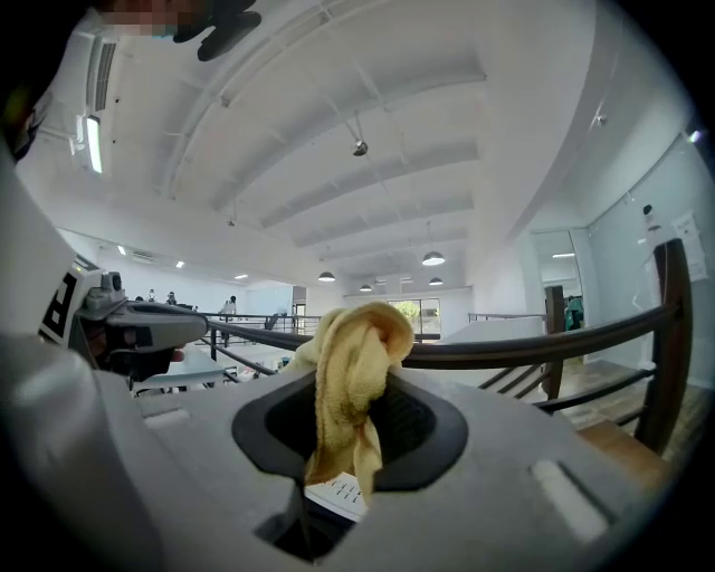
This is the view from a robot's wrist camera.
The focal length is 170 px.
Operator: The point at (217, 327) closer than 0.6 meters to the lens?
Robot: no
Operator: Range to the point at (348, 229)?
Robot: 4.69 meters
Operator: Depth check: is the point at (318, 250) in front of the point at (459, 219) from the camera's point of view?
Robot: no
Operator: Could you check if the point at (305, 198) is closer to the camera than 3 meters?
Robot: no
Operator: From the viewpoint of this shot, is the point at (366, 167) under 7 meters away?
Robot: yes
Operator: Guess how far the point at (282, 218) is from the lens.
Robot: 4.07 meters
